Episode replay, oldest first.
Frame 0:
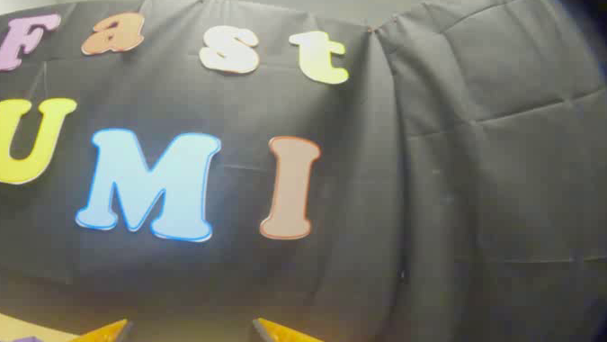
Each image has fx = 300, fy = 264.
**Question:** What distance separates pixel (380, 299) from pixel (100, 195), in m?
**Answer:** 0.845

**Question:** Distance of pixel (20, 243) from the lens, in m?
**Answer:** 0.449

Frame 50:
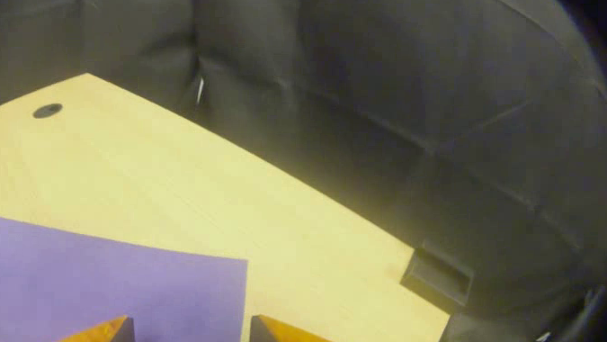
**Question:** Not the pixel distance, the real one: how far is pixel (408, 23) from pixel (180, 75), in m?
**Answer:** 0.492

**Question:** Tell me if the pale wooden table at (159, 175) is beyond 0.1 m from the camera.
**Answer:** yes

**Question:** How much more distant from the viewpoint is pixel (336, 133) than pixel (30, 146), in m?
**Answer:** 0.255

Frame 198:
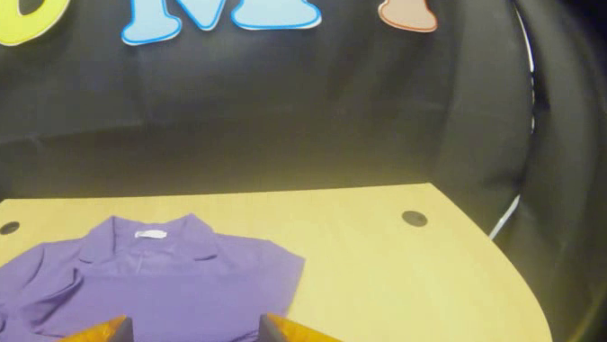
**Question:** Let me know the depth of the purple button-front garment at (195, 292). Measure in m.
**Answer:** 0.323

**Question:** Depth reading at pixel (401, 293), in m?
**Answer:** 0.353

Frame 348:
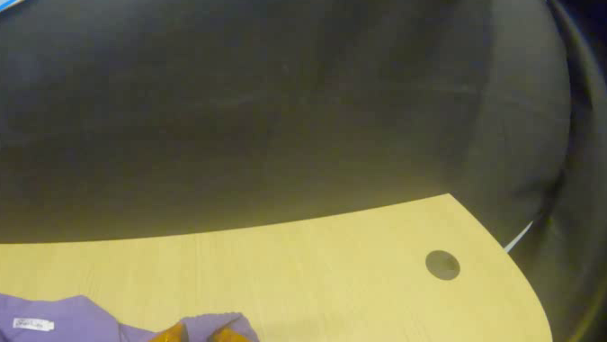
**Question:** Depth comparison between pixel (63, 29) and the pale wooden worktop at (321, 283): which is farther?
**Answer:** pale wooden worktop at (321, 283)

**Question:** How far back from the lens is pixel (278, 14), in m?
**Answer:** 0.232

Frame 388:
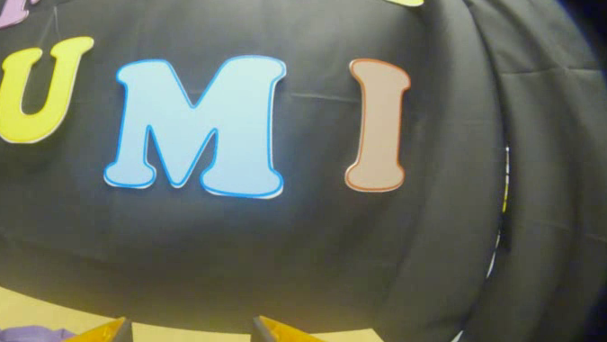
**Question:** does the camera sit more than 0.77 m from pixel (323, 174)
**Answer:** no

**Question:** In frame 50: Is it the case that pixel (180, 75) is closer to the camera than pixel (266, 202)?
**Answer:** no

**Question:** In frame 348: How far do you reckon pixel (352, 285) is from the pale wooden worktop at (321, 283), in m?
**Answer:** 0.036

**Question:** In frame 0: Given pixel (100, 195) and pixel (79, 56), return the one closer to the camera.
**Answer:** pixel (100, 195)

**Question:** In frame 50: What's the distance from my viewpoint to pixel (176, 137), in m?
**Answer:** 0.309

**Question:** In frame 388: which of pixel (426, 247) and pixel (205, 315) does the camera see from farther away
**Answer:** pixel (426, 247)

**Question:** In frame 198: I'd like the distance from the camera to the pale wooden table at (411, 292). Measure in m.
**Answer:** 0.353

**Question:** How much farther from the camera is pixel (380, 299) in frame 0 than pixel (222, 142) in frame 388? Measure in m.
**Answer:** 0.263

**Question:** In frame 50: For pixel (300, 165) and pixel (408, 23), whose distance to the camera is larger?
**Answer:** pixel (300, 165)

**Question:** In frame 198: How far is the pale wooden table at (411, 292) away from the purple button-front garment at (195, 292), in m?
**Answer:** 0.296

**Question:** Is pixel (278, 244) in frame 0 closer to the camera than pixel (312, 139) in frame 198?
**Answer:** no

